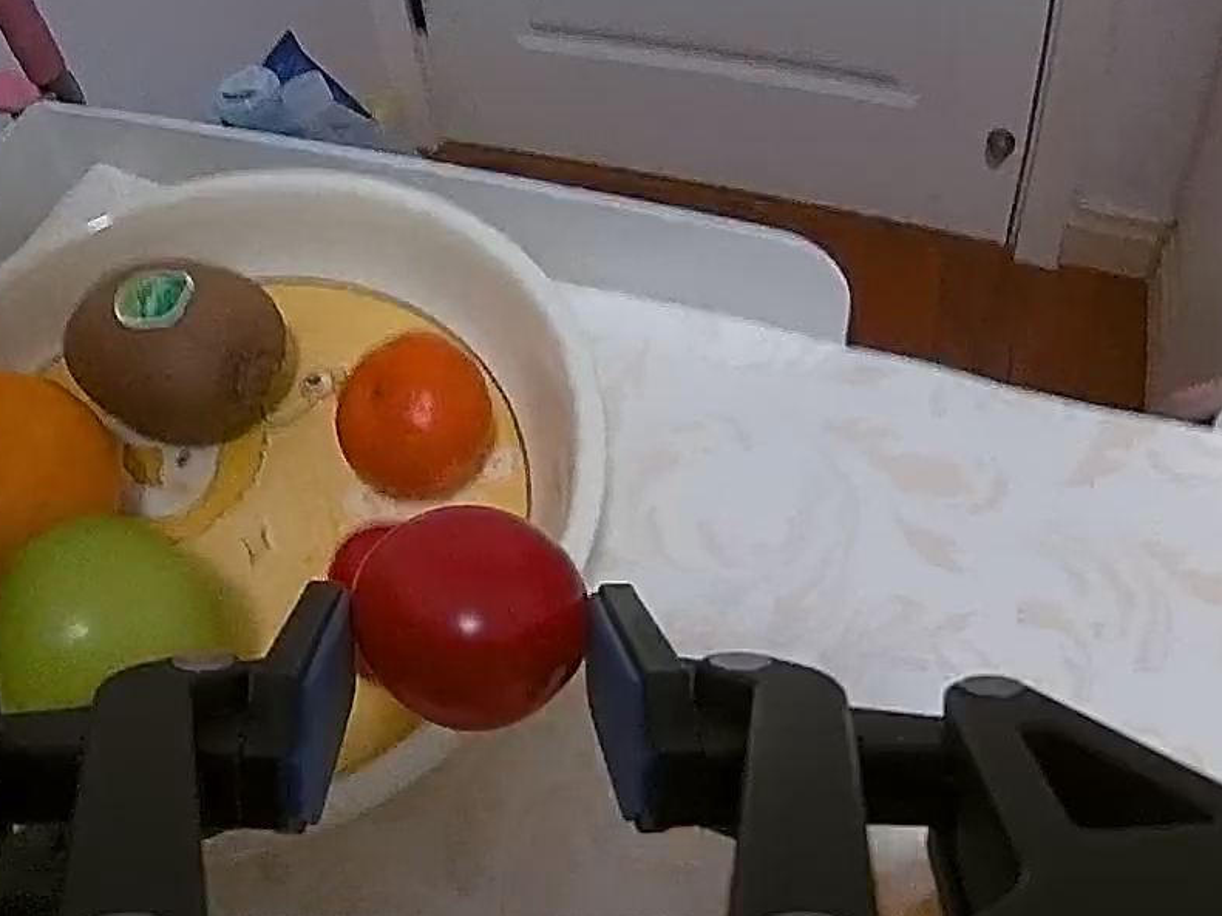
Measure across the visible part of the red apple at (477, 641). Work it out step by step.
Physical size ≈ 2.8 cm
Edges: (430, 509), (507, 725)
Size in the image = sqrt((507 - 430)^2 + (725 - 509)^2) = 229 px
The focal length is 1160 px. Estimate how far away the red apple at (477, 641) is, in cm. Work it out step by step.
Depth = focal length * physical size / size in the image = 1160 * 2.8 / 229 = 14.2 cm
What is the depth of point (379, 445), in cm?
26.2
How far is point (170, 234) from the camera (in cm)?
32.8
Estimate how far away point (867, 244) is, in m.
1.323
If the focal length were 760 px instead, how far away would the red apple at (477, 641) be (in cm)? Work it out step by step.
Depth = focal length * physical size / size in the image = 760 * 2.8 / 229 = 9.3 cm
